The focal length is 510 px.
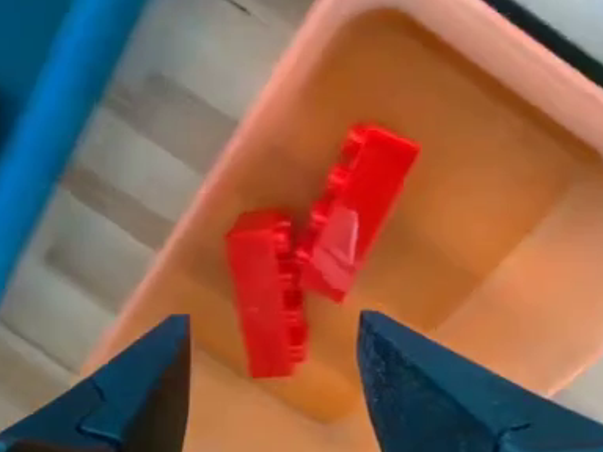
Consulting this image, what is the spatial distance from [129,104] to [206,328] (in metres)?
0.111

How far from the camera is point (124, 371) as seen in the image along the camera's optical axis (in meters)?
0.073

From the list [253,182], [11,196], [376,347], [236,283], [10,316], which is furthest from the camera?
[10,316]

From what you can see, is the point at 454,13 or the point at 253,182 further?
the point at 253,182

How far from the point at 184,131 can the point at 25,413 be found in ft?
0.626

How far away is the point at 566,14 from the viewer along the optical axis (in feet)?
0.622

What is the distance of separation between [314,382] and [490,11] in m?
0.179

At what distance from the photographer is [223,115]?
0.694 ft

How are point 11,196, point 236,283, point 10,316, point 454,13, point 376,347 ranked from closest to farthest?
1. point 376,347
2. point 454,13
3. point 11,196
4. point 236,283
5. point 10,316

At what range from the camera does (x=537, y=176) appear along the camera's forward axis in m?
0.210

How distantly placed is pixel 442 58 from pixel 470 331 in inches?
4.40

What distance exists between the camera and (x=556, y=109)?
0.177 metres

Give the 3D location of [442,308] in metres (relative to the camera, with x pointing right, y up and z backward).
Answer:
(0.061, -0.036, -0.233)

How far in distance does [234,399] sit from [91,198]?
124 millimetres

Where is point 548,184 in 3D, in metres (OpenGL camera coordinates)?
(0.094, 0.016, -0.211)

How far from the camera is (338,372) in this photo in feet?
0.816

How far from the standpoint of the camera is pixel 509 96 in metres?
0.201

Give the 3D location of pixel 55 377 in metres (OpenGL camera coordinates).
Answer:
(-0.134, -0.083, -0.260)

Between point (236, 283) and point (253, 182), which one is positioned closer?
point (236, 283)

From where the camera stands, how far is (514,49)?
14.4cm

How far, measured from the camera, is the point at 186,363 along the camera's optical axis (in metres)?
0.090

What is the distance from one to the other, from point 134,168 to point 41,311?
0.096 metres
